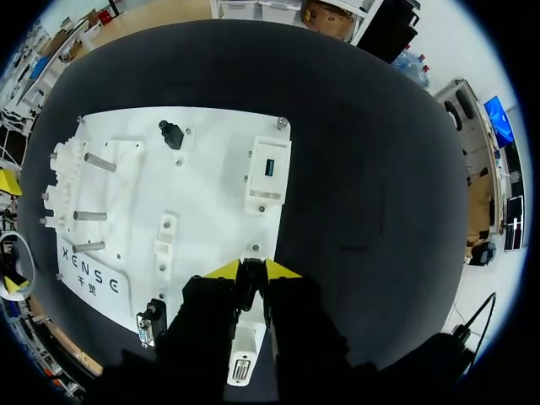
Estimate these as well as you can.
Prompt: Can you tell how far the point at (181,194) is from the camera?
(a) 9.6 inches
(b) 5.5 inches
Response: (b) 5.5 inches

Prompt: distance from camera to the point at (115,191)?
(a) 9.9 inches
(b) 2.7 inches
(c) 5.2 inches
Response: (c) 5.2 inches

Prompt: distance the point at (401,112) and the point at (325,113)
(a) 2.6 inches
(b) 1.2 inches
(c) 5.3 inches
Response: (c) 5.3 inches

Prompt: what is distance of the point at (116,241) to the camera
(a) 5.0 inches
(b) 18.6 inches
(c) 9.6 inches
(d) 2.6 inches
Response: (a) 5.0 inches

